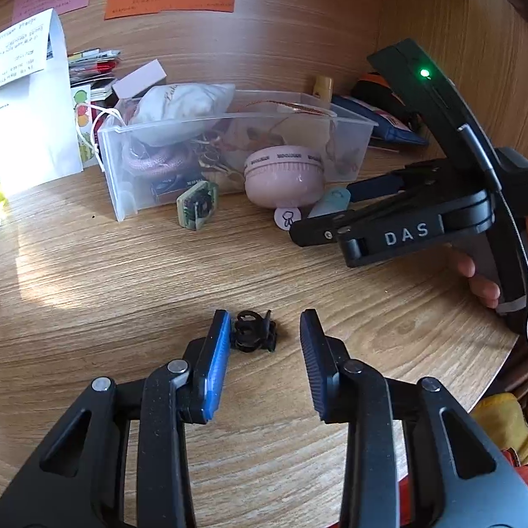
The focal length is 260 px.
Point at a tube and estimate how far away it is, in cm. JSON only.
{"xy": [330, 201], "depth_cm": 21.3}
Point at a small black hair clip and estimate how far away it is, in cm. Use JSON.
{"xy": [254, 332], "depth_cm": 11.9}
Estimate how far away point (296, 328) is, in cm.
13.5
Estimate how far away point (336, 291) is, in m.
0.16
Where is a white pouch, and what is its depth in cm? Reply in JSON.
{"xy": [182, 110], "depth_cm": 17.1}
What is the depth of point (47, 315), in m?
0.12
